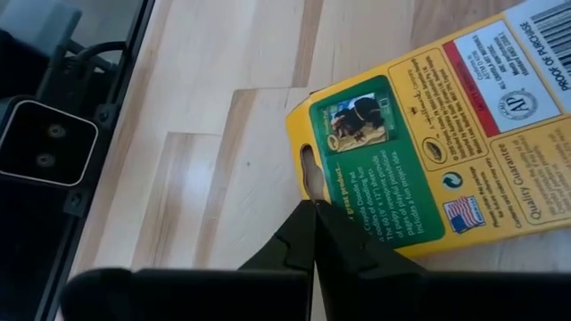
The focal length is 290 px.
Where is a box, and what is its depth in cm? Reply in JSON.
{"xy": [437, 134], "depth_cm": 9.6}
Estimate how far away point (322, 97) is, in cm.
11.9
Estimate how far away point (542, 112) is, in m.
0.085
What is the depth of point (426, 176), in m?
0.094
